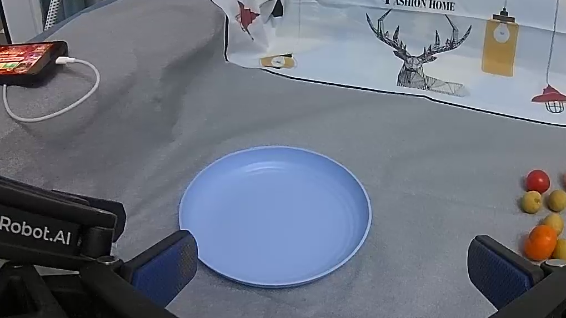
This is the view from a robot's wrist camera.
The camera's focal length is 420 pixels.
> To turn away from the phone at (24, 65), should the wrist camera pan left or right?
Right
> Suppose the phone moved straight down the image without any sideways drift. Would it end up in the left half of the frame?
Yes
